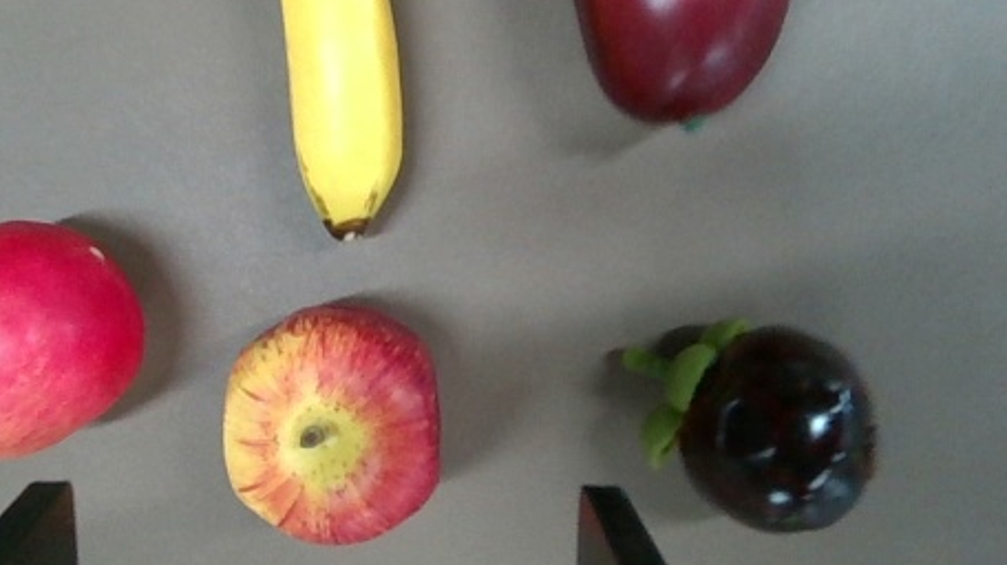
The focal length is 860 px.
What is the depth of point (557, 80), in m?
0.30
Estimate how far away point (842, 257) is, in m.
0.29
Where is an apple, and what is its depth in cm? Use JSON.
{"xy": [332, 433], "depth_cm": 25.0}
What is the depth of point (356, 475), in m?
0.24
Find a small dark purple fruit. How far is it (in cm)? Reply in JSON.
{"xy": [767, 411], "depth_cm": 24.4}
